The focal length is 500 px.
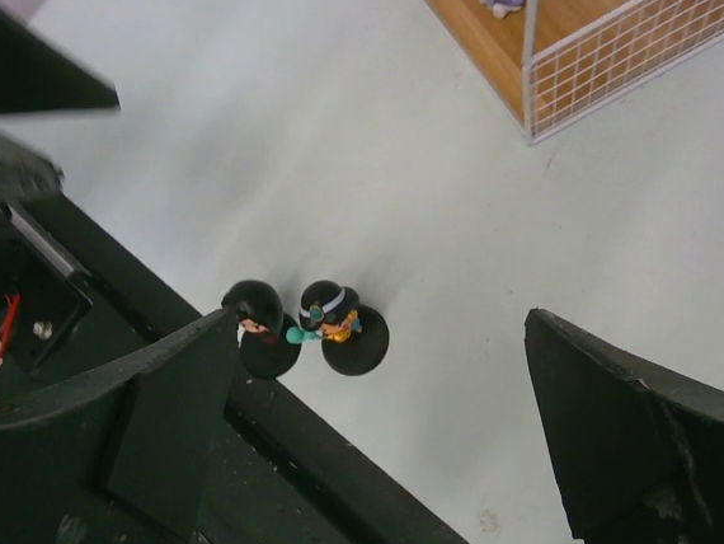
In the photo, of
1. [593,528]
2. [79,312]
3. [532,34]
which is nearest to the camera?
[593,528]

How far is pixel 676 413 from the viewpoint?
0.07m

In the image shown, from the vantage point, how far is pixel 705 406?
2.95 inches

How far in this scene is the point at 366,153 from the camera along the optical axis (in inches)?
14.58

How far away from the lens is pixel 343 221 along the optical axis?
359 millimetres

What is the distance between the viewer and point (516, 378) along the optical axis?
0.29 metres

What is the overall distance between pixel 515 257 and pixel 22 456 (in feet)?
0.93

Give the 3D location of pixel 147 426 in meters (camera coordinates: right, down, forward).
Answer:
(-0.041, 0.029, 0.096)

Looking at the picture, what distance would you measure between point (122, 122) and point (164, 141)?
2.44 inches

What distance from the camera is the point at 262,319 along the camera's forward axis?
305mm

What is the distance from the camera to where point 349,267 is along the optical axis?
34.5cm

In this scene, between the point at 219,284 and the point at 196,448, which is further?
the point at 219,284

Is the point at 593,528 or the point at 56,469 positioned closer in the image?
the point at 56,469

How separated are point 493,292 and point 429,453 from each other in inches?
4.06

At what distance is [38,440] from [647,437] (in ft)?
0.30

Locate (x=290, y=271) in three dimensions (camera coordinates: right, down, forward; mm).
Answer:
(-51, 0, 361)

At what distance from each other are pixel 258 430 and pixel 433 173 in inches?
8.36

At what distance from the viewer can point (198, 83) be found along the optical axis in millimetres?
455

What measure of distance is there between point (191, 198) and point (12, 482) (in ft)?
1.23

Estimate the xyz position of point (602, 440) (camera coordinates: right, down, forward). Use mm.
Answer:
(47, 33, 95)

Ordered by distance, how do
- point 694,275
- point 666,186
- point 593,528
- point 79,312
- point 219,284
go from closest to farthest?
point 593,528 < point 694,275 < point 666,186 < point 219,284 < point 79,312

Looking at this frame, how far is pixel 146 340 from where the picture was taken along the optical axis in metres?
0.38

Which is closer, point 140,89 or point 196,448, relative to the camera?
point 196,448
